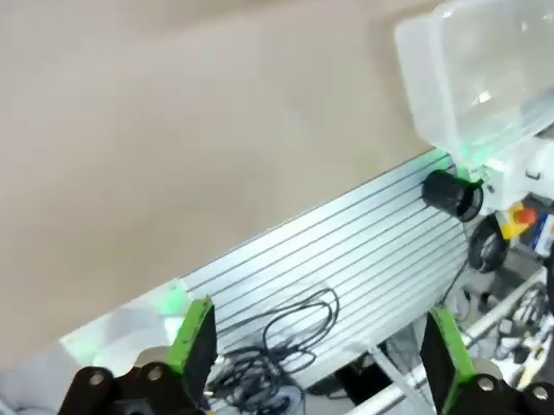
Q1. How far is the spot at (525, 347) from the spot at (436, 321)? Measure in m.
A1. 1.131 metres

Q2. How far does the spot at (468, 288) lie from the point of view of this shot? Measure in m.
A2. 0.899 metres

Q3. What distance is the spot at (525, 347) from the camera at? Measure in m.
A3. 0.929 metres

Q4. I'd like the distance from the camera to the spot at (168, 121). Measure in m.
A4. 0.392 metres

